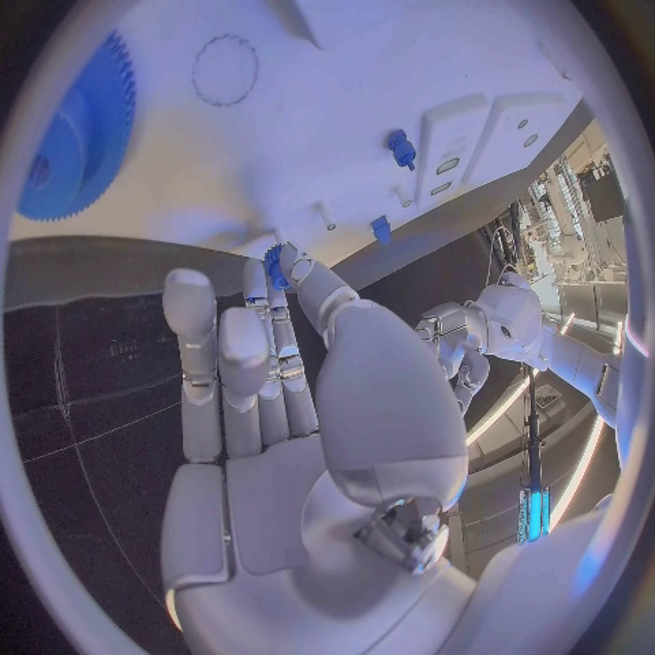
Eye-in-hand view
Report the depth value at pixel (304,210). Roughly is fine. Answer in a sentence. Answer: Measured from the camera, pixel (304,210) is 5 inches away.
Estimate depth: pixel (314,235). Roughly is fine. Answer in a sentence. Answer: Pixel (314,235) sits 7 inches from the camera.
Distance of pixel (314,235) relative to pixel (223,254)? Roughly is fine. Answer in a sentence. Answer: The vector from pixel (223,254) to pixel (314,235) has a length of 3 inches.
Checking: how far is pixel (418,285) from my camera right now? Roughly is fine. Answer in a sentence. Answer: The estimated depth of pixel (418,285) from the camera is 25 inches.
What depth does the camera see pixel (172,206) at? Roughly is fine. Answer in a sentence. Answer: The camera is separated from pixel (172,206) by 3 inches.
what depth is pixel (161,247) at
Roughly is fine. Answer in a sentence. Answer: The z-distance from the camera to pixel (161,247) is 3 inches.
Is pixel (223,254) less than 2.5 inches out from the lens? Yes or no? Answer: no
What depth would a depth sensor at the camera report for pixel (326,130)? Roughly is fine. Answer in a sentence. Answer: Looking through the camera, pixel (326,130) is about 3 inches away.
